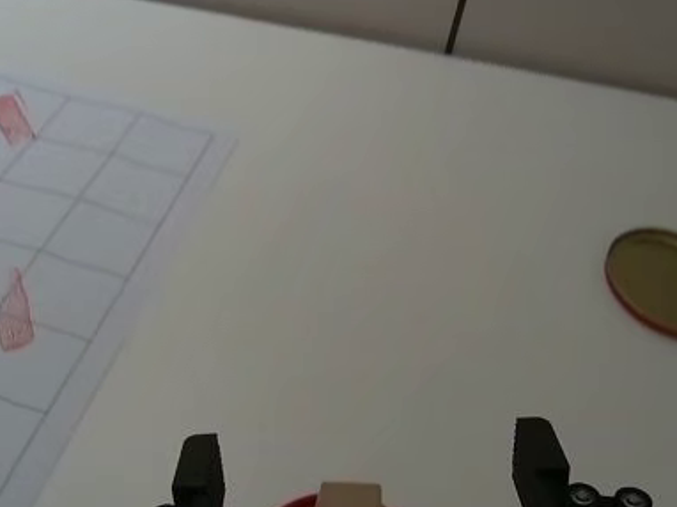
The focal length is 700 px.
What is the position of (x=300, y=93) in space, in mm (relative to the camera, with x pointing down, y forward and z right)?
(-86, 378, -20)

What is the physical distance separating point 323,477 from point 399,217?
133 millimetres

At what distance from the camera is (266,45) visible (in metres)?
0.40

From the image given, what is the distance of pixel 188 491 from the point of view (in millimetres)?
155

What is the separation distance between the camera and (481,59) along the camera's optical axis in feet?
1.40

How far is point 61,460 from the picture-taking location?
23.7 cm

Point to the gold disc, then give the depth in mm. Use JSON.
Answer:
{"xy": [674, 284], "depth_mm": 323}

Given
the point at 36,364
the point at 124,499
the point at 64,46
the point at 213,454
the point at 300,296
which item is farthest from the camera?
the point at 64,46

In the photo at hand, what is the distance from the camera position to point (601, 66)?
42.1cm

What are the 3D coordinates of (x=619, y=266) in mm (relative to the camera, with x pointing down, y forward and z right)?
(6, 325, 132)

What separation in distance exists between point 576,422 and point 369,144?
169mm

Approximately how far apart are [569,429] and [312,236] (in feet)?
0.44

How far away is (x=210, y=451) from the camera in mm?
162

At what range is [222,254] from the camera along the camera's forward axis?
11.89 inches

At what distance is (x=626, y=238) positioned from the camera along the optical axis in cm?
33.3

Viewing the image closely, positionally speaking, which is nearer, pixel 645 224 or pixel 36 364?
pixel 36 364

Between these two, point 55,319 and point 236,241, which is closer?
point 55,319

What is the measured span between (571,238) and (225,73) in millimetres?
200
